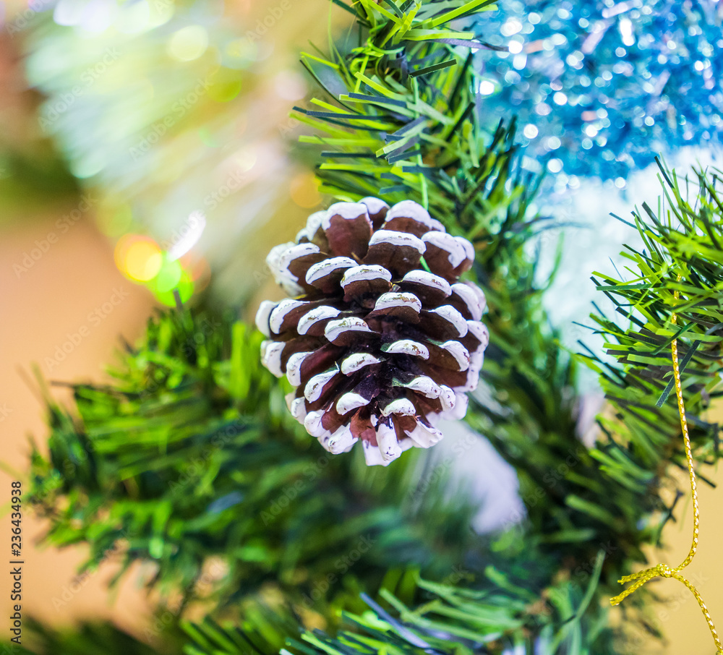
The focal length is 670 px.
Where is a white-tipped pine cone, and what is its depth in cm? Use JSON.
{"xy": [375, 326], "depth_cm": 12.1}
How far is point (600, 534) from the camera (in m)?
0.155
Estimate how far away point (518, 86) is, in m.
0.152
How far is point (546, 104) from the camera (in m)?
0.151
